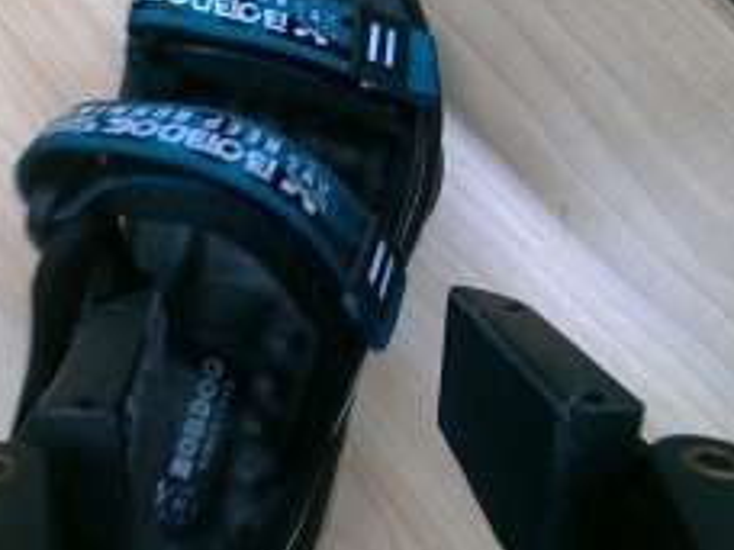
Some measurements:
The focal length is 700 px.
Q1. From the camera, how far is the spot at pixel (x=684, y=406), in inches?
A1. Depth: 8.4 inches.

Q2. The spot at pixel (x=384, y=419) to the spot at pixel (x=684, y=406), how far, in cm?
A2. It's about 8.5 centimetres.

